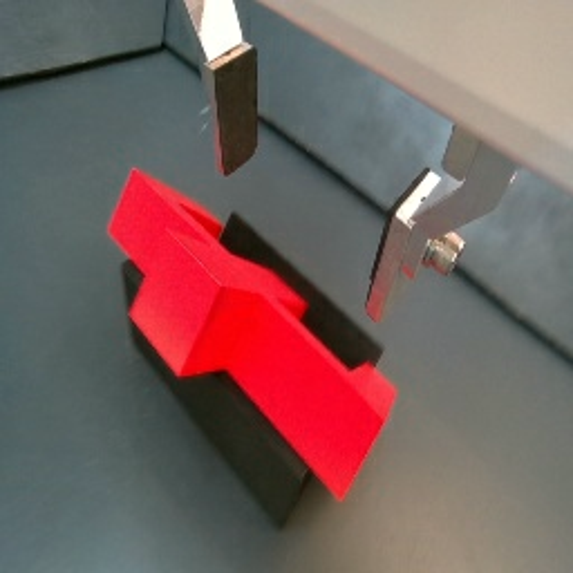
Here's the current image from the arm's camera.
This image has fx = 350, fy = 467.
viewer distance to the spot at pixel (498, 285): 29.3 cm.
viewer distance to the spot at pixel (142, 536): 15.9 cm.
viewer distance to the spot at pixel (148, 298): 13.4 cm.
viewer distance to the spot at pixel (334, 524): 17.7 cm.
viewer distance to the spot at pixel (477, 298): 29.6 cm.
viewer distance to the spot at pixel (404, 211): 11.0 cm.
